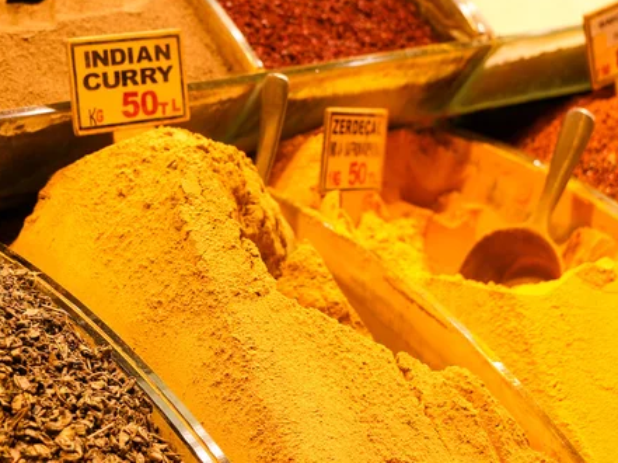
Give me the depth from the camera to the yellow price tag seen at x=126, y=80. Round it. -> 122 cm.
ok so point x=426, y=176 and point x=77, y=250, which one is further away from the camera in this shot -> Point x=426, y=176.
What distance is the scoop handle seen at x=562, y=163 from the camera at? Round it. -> 142 cm.
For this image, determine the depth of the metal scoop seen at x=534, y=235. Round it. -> 142 cm.
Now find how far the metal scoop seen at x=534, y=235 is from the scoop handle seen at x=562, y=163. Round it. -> 7 cm.
